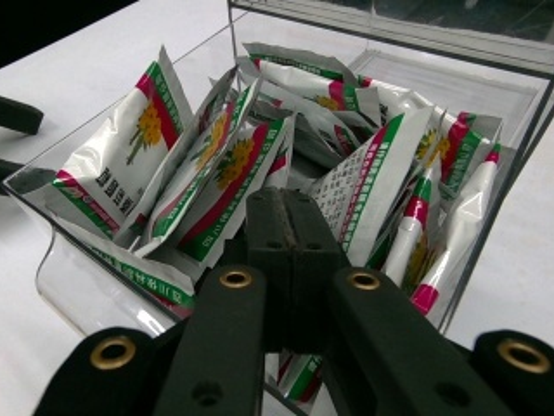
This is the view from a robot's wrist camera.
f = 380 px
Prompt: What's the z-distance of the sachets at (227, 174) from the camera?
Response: 6 inches, roughly.

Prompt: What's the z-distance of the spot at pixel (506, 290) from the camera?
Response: 8 inches, roughly.

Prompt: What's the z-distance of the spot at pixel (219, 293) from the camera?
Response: 3 inches, roughly.

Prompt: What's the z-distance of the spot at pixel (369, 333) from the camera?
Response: 2 inches, roughly.

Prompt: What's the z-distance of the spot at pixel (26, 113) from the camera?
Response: 11 inches, roughly.

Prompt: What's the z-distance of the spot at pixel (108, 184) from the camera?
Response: 6 inches, roughly.

